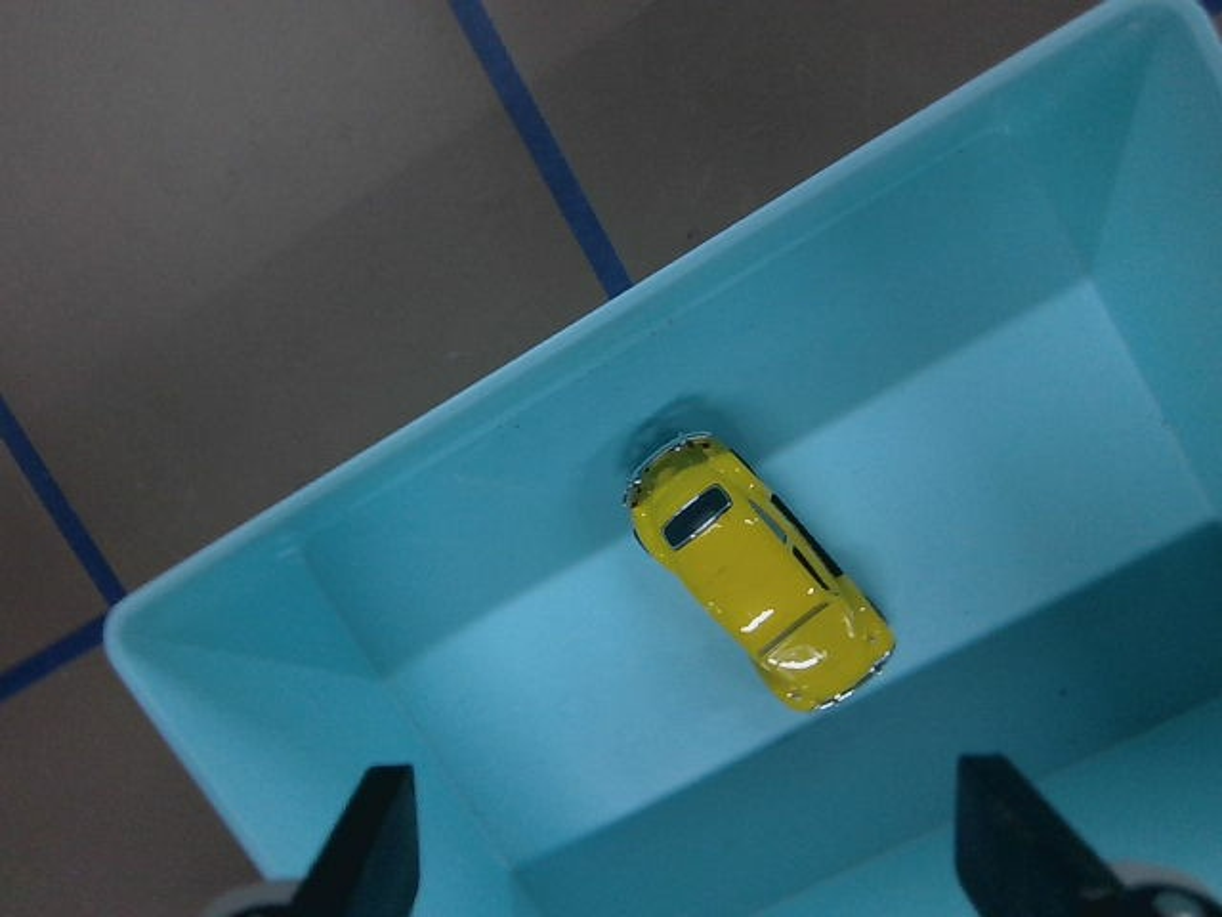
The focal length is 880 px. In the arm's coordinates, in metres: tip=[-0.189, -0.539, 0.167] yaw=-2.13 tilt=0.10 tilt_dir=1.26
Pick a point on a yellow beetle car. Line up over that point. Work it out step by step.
Yellow beetle car: pixel (711, 520)
Where the gripper would land: (691, 588)
Error right in the picture ~ 0.007 m
Error up in the picture ~ 0.023 m
Picture right, in the arm's axes = (cos(yaw), sin(yaw)) = (cos(-2.13), sin(-2.13)) = (-0.531, -0.848)
Picture up, in the arm's axes = (-sin(yaw), cos(yaw)) = (0.848, -0.531)
Move = error right * picture right + error up * picture up = 0.007 * (-0.531, -0.848) + 0.023 * (0.848, -0.531) = (0.016, -0.018) m
Target = tip + move = (-0.189, -0.539) + (0.016, -0.018) = (-0.173, -0.557) m
Distance to move = sqrt(0.016**2 + (-0.018)**2) = 0.024 m
Lined up to begin with (within 0.02 m)? 0.024 >= 0.02, so no
